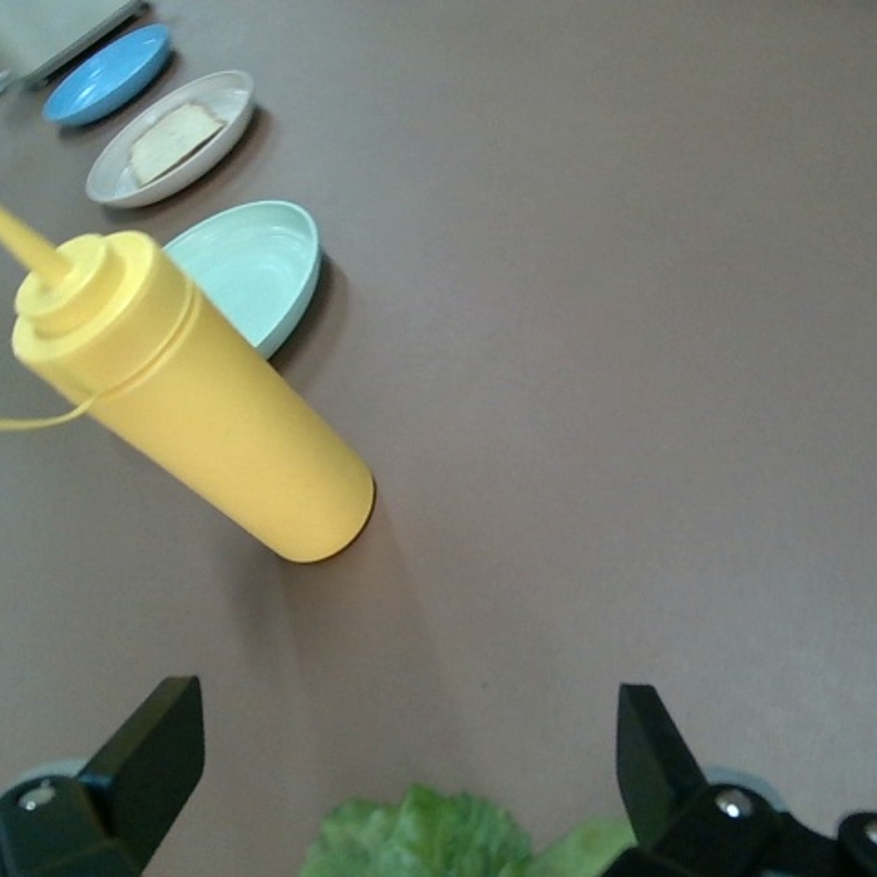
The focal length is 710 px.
Query: In Hebrew reading order, which of the yellow squeeze bottle near (119, 329) or the lettuce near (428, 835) would be read last?
Result: The yellow squeeze bottle
Query: If this camera image were flipped horizontally twice, which side of the yellow squeeze bottle near (119, 329) would the lettuce be on: left or right?
Result: Right
